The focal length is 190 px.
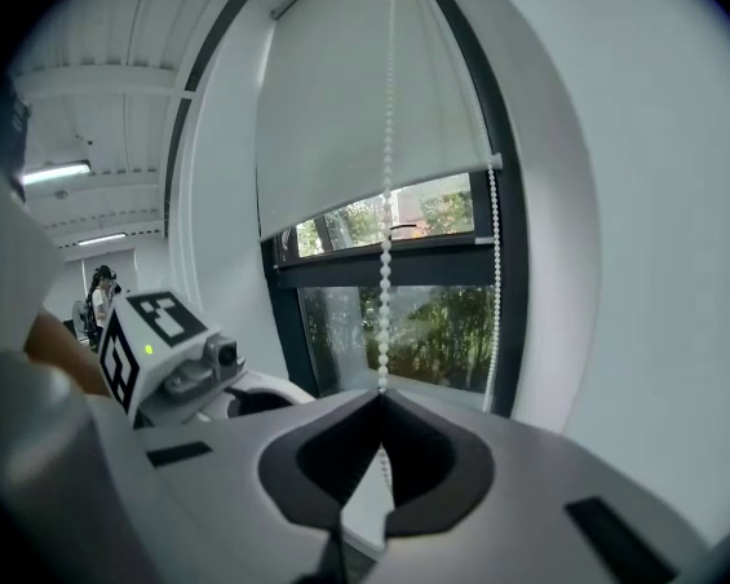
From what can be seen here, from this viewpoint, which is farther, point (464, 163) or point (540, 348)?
point (464, 163)

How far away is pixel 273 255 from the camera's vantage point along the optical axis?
70.8cm

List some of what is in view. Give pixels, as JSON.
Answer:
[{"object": "chain", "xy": [386, 219]}, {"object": "blind", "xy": [370, 105]}]

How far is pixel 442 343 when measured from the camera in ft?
1.907

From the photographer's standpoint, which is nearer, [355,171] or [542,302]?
[542,302]

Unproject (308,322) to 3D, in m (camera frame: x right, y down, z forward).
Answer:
(-0.250, 0.132, 0.842)

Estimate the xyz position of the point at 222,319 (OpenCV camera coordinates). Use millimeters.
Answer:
(-487, 93, 597)

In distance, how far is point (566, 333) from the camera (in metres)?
0.188

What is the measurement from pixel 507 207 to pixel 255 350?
2.752ft

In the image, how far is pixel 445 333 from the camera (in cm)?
57.0

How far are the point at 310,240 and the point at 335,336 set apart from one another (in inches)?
16.92

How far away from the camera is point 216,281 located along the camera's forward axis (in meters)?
0.579

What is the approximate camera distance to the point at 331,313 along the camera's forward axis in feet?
2.764

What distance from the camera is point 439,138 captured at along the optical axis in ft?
0.874

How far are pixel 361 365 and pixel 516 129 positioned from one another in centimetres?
86.7

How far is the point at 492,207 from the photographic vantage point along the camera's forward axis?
257 mm

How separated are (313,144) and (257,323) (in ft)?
2.035

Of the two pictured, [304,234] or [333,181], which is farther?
[304,234]
